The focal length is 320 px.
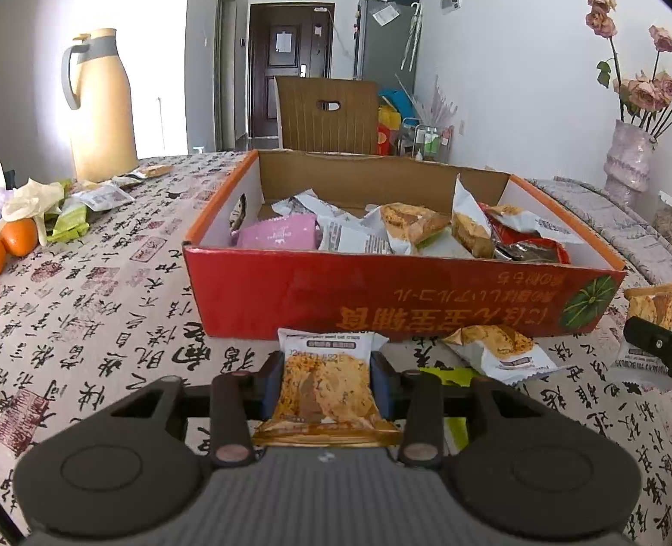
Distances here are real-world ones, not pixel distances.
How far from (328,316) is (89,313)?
0.190 m

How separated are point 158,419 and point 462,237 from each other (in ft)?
0.820

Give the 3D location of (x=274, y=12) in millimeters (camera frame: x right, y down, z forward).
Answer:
(-816, -3612, 3318)

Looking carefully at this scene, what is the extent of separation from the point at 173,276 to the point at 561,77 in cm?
131.1

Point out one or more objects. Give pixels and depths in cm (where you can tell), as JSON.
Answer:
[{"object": "calligraphy-print cloth", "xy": [97, 302], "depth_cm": 20.9}, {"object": "yellow-green wrapper", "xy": [446, 375]}, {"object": "pink pouch", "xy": [276, 233], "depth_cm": 22.4}, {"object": "red open-topped cardboard box", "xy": [377, 294], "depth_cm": 17.5}, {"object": "tall beige thermos jug", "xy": [102, 106], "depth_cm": 40.1}]

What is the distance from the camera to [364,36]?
7.552ft

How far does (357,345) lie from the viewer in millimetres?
143

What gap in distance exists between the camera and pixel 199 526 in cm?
3.6

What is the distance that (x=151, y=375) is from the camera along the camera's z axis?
164 millimetres

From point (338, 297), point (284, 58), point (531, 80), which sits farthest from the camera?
point (284, 58)

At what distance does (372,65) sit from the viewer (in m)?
2.465

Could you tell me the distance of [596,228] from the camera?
0.439m

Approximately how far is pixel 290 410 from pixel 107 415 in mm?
70

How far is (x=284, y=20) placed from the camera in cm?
340.2

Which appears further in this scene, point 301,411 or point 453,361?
point 453,361

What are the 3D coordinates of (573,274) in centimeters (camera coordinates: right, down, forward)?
(16.0, 0.0, 17.4)

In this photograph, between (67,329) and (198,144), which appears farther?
(198,144)

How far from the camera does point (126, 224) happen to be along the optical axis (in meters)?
0.325
